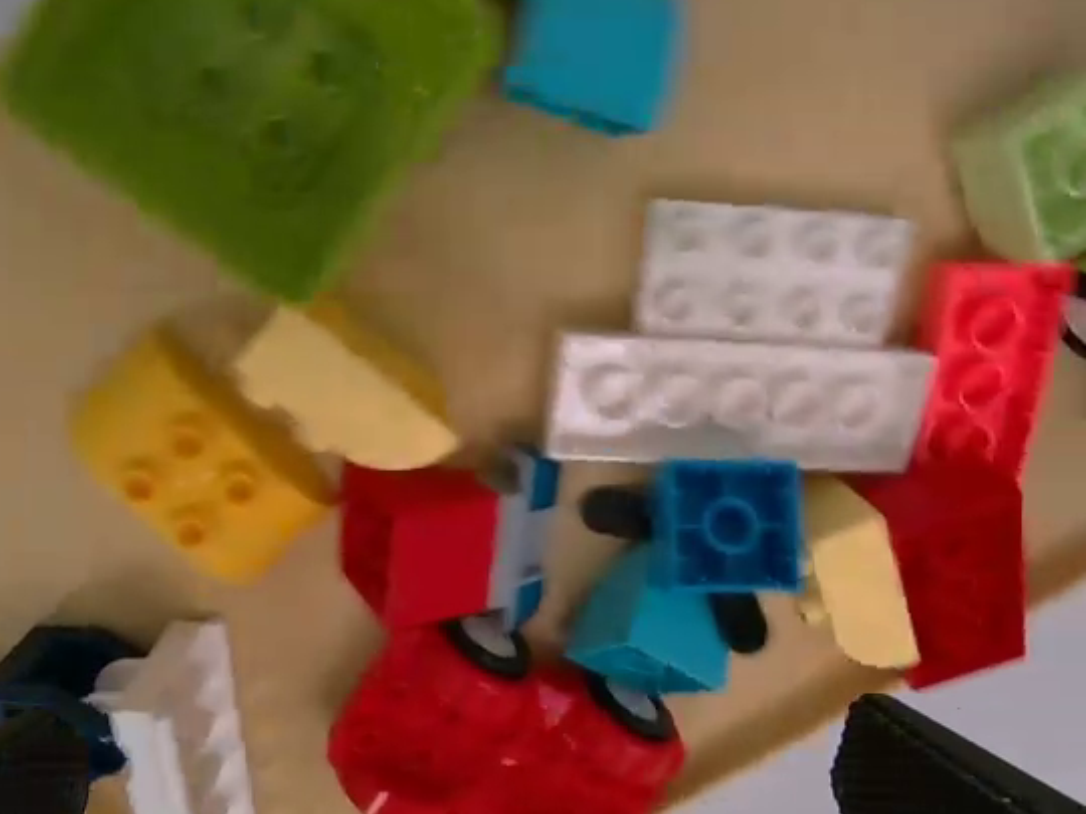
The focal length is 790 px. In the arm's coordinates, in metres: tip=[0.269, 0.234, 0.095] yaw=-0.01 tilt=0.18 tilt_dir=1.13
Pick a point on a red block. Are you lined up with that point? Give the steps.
Red block: at (994, 316)
Going straight down, the gripper lands at: (429, 476)
Gap right in the image ~ 0.143 m
Gap up in the image ~ 0.038 m
Image right, in the arm's axes = (cos(yaw), sin(yaw)) = (cos(-0.01), sin(-0.01)) = (1.000, -0.010)
Image up, in the arm's axes = (-sin(yaw), cos(yaw)) = (0.010, 1.000)
Move = gap right * image right + gap up * image up = 0.143 * (1.000, -0.010) + 0.038 * (0.010, 1.000) = (0.143, 0.037) m
Goal = tip + move = (0.269, 0.234) + (0.143, 0.037) = (0.412, 0.271) m
Distance to move = sqrt(0.143**2 + 0.037**2) = 0.148 m
Lined up (within 0.02 m)? 0.148 >= 0.02, so no
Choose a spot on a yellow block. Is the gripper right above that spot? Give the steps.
Yellow block: at (167, 437)
Going straight down, the gripper lands at: (429, 476)
Gap right in the image ~ -0.063 m
Gap up in the image ~ 0.012 m
Image right, in the arm's axes = (cos(yaw), sin(yaw)) = (cos(-0.01), sin(-0.01)) = (1.000, -0.010)
Image up, in the arm's axes = (-sin(yaw), cos(yaw)) = (0.010, 1.000)
Move = gap right * image right + gap up * image up = -0.063 * (1.000, -0.010) + 0.012 * (0.010, 1.000) = (-0.063, 0.013) m
Goal = tip + move = (0.269, 0.234) + (-0.063, 0.013) = (0.206, 0.247) m
Distance to move = sqrt((-0.063)**2 + 0.013**2) = 0.064 m
Lined up (within 0.02 m)? 0.064 >= 0.02, so no
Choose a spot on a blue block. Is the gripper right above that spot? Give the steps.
Blue block: at (600, 31)
Going straight down, the gripper lands at: (429, 476)
Gap right in the image ~ 0.034 m
Gap up in the image ~ 0.097 m
Image right, in the arm's axes = (cos(yaw), sin(yaw)) = (cos(-0.01), sin(-0.01)) = (1.000, -0.010)
Image up, in the arm's axes = (-sin(yaw), cos(yaw)) = (0.010, 1.000)
Move = gap right * image right + gap up * image up = 0.034 * (1.000, -0.010) + 0.097 * (0.010, 1.000) = (0.035, 0.097) m
Goal = tip + move = (0.269, 0.234) + (0.035, 0.097) = (0.304, 0.331) m
Distance to move = sqrt(0.035**2 + 0.097**2) = 0.103 m
Lined up (within 0.02 m)? 0.103 >= 0.02, so no
